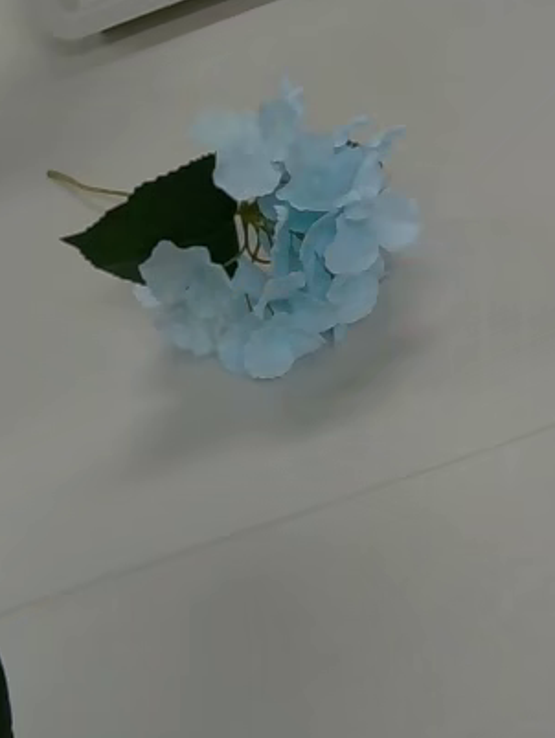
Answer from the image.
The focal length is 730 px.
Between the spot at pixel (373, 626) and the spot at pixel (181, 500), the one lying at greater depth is the spot at pixel (181, 500).
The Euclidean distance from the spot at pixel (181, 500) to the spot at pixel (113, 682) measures 8.9cm.
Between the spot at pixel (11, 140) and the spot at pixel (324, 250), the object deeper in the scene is the spot at pixel (11, 140).
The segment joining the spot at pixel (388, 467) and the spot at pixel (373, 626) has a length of 7.6cm.
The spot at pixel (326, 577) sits 35.1cm from the camera.
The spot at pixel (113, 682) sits 35.3cm from the camera.
